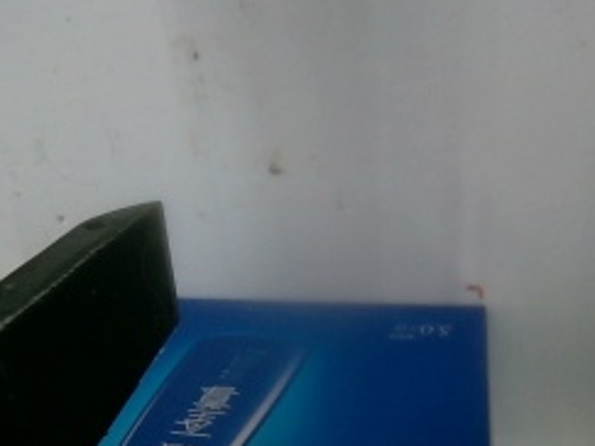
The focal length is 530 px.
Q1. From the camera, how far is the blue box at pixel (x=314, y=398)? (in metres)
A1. 0.250 metres.

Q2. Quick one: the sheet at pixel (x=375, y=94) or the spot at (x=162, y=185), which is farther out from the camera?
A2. The spot at (x=162, y=185).

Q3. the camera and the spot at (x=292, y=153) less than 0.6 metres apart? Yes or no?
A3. Yes.

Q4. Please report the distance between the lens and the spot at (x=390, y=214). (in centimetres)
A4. 30.1 centimetres.

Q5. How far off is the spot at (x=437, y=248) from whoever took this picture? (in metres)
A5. 0.299 metres.

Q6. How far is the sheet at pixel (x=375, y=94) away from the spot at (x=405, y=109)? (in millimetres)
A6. 18 millimetres.

